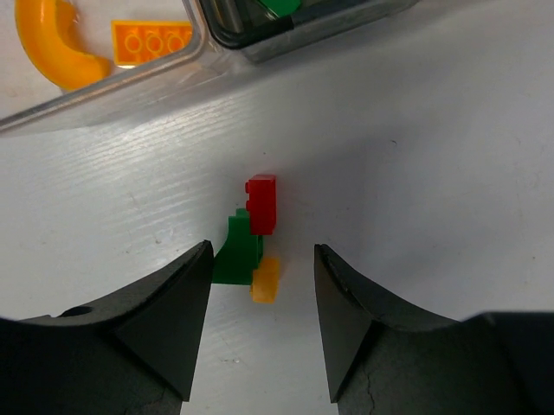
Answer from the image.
If the small red plastic brick near (260,186) were stacked directly on top of the orange lego near (139,42), which way would the small red plastic brick near (260,186) have to shift sideways in the image: left or right? Answer in JSON. -> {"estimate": "left"}
Which object has less sideways clearance from the picture's left border, the orange lego near (139,42) or the small red plastic brick near (260,186)? Answer in JSON. -> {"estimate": "the orange lego"}
